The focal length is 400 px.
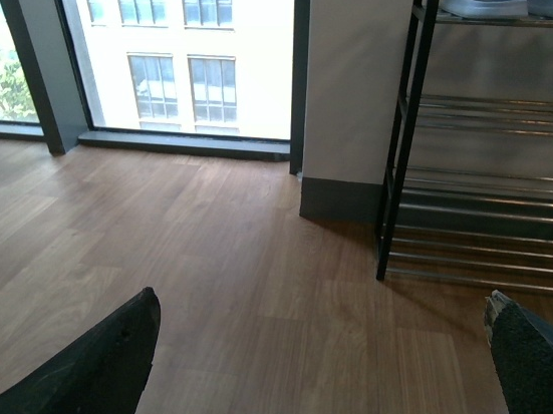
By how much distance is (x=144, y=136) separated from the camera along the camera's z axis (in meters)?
1.592

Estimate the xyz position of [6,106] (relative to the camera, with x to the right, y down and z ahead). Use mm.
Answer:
(-1157, -430, 1731)

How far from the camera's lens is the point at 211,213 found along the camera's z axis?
1108mm

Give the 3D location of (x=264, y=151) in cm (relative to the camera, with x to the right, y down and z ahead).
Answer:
(-4.3, -19.9, 146.3)

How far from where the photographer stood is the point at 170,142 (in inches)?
60.49

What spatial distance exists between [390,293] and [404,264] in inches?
4.59

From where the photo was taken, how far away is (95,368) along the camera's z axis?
0.234ft

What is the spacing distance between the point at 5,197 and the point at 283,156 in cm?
88.2

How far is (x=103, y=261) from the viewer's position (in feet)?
2.997

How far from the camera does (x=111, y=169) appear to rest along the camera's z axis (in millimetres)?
1375

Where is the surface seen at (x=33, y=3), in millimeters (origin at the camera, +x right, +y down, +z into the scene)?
(-795, -666, 1331)

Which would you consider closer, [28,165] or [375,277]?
[375,277]

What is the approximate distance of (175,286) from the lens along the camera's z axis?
32.96 inches

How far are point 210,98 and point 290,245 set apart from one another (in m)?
0.878

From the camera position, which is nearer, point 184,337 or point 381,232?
point 184,337

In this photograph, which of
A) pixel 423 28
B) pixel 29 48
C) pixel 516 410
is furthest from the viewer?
pixel 29 48

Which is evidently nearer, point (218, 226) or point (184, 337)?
point (184, 337)

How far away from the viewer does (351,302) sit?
2.602 ft

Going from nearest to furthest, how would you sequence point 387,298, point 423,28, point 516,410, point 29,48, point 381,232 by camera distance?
1. point 516,410
2. point 423,28
3. point 387,298
4. point 381,232
5. point 29,48

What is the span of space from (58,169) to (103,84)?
451 mm

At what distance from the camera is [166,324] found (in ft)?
2.452

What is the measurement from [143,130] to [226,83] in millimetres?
397

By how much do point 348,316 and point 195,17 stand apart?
1.223 meters
